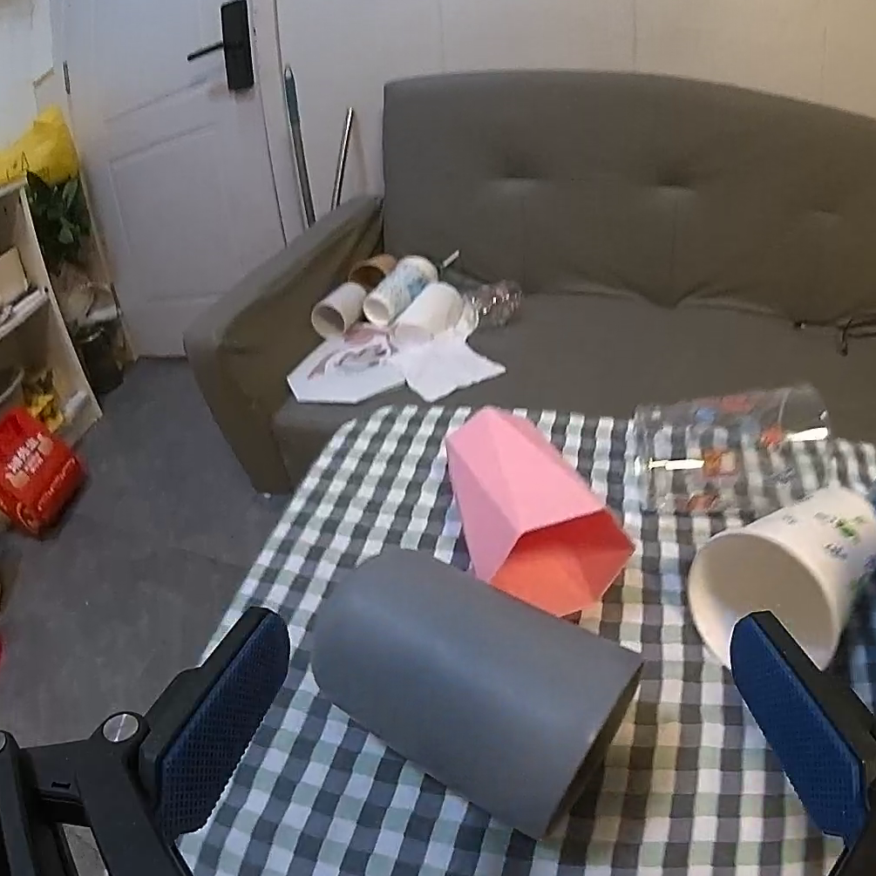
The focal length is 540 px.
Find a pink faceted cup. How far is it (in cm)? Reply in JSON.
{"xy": [532, 516], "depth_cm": 20.6}
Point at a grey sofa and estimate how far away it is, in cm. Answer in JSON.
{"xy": [659, 231], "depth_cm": 92.8}
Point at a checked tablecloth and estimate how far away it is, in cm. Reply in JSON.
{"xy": [388, 869], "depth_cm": 15.0}
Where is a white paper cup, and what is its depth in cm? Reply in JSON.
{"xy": [789, 564], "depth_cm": 17.7}
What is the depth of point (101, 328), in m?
1.419
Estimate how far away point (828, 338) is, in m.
0.872
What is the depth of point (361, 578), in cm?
17.4
